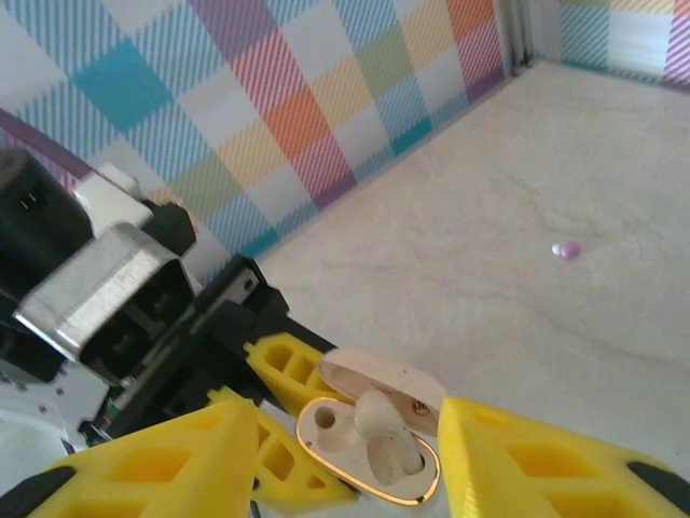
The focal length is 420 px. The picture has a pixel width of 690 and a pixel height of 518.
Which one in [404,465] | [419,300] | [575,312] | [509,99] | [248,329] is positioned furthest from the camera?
[509,99]

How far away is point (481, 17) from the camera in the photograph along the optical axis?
71.6cm

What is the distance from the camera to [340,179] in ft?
2.507

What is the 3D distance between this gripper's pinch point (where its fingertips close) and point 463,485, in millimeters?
29

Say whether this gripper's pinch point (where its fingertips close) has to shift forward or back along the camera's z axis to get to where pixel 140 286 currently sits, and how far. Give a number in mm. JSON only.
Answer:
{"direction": "forward", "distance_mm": 41}

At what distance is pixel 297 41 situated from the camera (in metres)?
0.605

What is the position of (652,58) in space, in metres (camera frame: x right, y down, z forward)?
(0.430, -0.277, 0.577)

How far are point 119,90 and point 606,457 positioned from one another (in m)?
0.629

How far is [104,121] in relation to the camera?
21.74 inches

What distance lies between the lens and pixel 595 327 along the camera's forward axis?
402mm

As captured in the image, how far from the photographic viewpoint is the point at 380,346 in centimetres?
48.9

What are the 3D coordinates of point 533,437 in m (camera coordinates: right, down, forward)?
(0.032, 0.030, 0.070)

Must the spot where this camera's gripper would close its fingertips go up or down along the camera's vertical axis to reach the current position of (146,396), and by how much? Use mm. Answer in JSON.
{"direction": "down", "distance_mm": 19}

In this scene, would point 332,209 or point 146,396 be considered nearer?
point 146,396

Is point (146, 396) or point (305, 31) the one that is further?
point (305, 31)

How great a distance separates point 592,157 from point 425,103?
12.41 inches

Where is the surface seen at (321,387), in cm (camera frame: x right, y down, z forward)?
(-0.7, 4.9, 16.2)

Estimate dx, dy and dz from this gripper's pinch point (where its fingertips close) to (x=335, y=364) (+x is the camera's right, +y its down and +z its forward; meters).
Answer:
(-0.003, 0.001, 0.054)

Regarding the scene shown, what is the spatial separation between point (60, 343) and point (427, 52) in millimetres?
729

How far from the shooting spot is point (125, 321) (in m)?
0.137

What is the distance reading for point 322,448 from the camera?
14.3 centimetres

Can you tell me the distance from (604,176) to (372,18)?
1.306 feet

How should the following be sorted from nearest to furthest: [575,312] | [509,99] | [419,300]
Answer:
1. [575,312]
2. [419,300]
3. [509,99]

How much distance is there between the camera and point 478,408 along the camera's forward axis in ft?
0.271

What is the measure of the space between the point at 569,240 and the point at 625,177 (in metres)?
0.111

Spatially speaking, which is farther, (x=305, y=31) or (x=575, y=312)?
(x=305, y=31)
